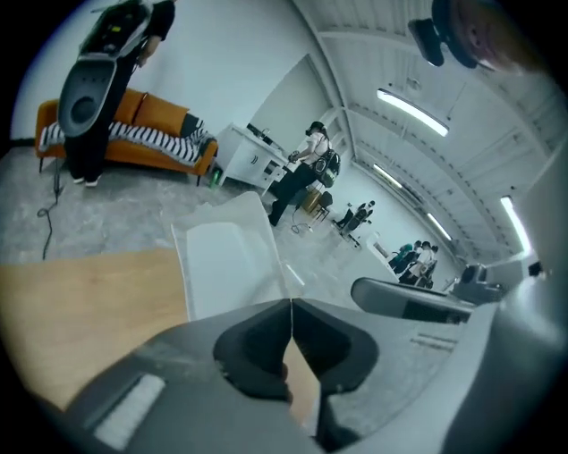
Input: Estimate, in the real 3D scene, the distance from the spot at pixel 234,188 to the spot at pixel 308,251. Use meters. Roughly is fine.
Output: It's about 1.4 m.
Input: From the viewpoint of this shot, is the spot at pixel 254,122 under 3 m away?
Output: Yes
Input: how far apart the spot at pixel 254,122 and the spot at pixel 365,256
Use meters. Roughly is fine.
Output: They're about 2.8 m apart.
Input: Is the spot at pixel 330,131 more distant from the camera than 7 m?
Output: No
